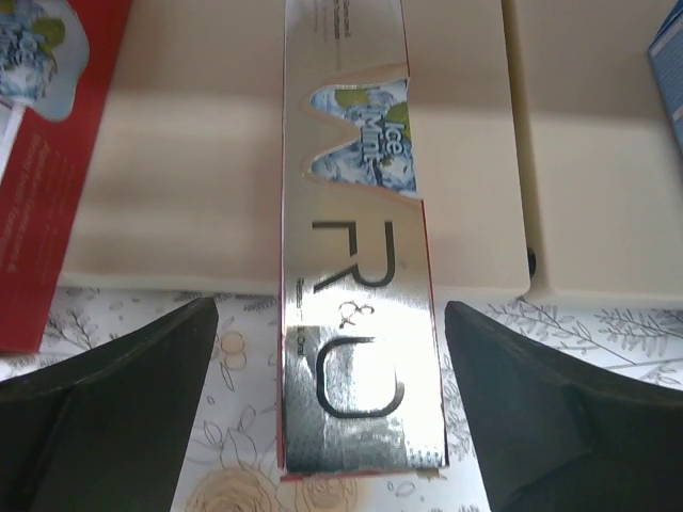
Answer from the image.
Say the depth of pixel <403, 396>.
~12.0 cm
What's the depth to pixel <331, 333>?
~12.5 cm
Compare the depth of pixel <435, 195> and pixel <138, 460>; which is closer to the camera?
pixel <138, 460>
